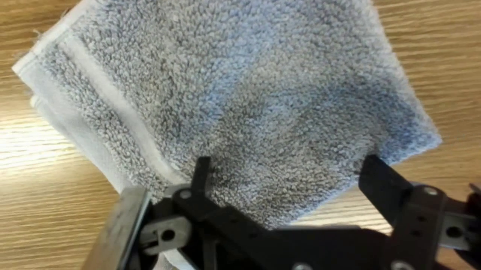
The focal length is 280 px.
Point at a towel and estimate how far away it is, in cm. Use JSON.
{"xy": [259, 83], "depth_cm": 14.5}
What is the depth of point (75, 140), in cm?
15.4
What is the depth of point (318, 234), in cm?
9.3
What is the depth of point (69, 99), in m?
0.145
